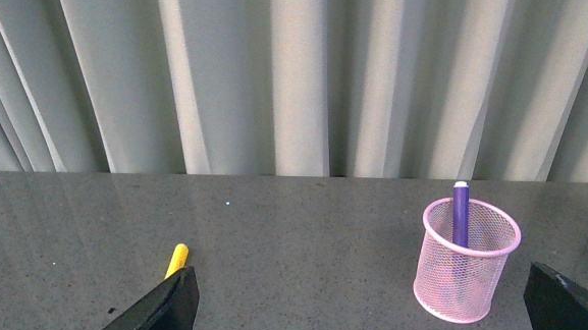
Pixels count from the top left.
* **the purple pen near (460, 189) sideways distance from gripper:** right: 13.3 cm
* **the yellow marker near (179, 256) horizontal side vs hand:** left
* **the purple pen near (460, 189) depth along approach from the fingertips:** 27.8 cm
* **axial distance tip to the yellow marker near (179, 256):** 29.1 cm
